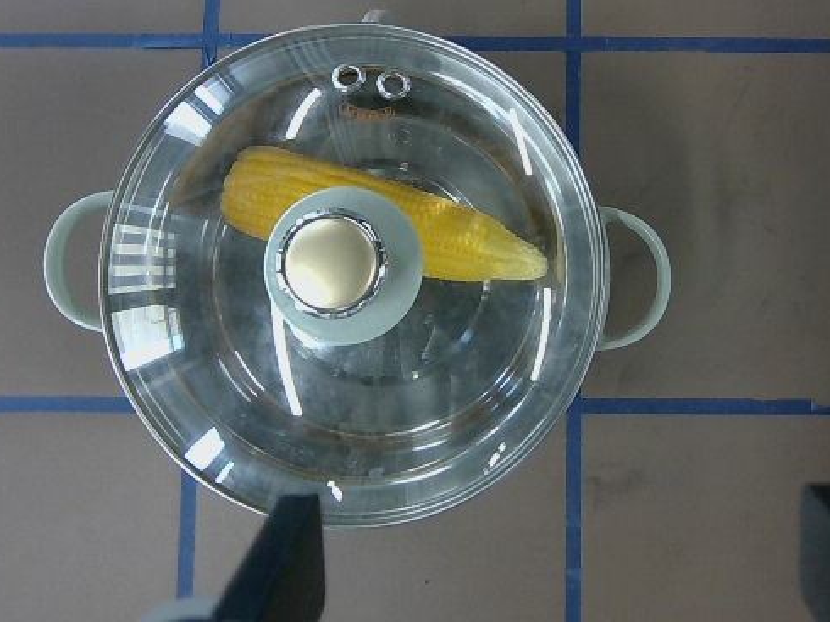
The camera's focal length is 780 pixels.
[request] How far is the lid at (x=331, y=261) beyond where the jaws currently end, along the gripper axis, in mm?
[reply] 161 mm along the approach axis.
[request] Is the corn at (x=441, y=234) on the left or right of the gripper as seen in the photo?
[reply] Left, judging by the image.
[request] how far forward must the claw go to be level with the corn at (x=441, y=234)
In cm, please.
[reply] Roughly 26.7 cm ahead of the tips.
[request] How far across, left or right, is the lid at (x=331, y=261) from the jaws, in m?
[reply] 0.080 m to the left, more or less.
